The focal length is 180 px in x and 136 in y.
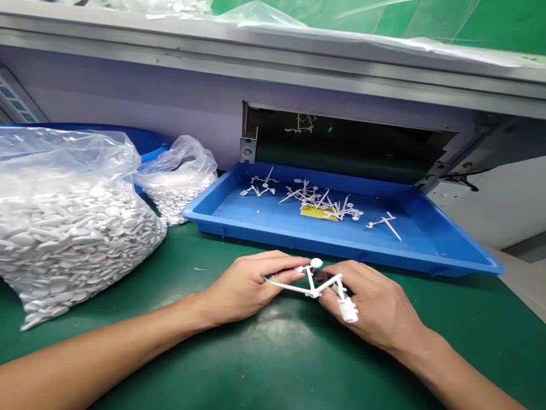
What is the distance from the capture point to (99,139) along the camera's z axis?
209 millimetres

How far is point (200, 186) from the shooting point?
0.403m

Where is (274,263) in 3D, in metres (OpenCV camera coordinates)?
(0.001, 0.093, 0.217)

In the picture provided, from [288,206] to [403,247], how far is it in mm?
290

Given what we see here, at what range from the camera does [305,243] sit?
13.07 inches

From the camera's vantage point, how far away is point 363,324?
0.196 metres

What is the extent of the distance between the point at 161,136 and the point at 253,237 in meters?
0.487

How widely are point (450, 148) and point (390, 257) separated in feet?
1.452

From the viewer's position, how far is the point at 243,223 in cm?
31.9

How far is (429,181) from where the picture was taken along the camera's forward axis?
468mm

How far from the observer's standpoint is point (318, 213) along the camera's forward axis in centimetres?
47.7

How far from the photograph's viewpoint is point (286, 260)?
22.6cm

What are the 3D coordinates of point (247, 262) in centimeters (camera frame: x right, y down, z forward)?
(-3.1, 9.1, 21.6)

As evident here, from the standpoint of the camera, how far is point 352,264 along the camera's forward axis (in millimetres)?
244

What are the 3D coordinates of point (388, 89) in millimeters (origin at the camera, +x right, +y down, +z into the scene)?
(154, -203, 239)
